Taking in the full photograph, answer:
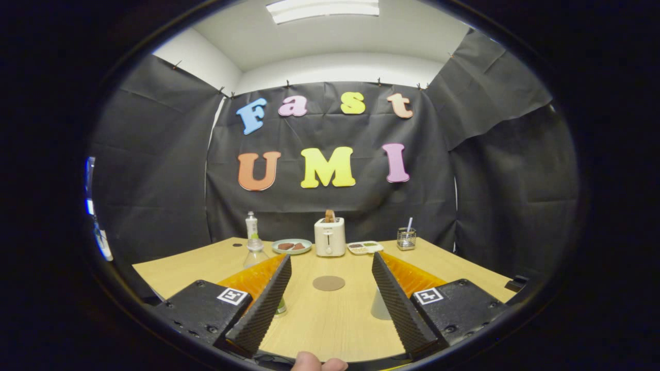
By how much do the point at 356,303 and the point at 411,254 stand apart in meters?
0.378

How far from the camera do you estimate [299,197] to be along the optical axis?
1.005 metres

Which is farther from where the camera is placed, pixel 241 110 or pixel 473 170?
pixel 241 110

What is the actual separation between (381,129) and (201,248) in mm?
1345

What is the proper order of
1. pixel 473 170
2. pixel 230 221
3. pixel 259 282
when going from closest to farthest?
pixel 259 282 < pixel 473 170 < pixel 230 221

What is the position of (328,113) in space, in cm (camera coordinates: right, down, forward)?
(-4.6, -61.3, 106.9)

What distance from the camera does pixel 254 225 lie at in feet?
2.386

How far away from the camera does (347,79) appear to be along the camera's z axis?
112.5cm

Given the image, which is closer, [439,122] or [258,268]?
[258,268]

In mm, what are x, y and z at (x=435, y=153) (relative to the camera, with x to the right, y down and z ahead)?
(713, -285, 995)

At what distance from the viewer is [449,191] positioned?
0.949 metres

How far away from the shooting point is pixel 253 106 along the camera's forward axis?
1.089 meters

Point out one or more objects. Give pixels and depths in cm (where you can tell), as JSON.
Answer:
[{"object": "round brown coaster", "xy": [328, 283], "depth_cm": 40.5}, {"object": "white toaster", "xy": [330, 237], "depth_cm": 63.6}, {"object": "wooden table", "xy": [330, 324]}, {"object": "wire holder", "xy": [406, 239]}, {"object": "pale translucent cup", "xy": [379, 306]}, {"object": "divided tray", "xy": [365, 247], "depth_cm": 68.5}]

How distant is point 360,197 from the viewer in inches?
39.18

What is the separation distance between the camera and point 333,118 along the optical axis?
3.486 ft

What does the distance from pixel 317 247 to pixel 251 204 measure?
592mm

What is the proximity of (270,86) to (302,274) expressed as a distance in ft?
5.360

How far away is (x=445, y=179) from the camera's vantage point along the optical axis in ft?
3.159
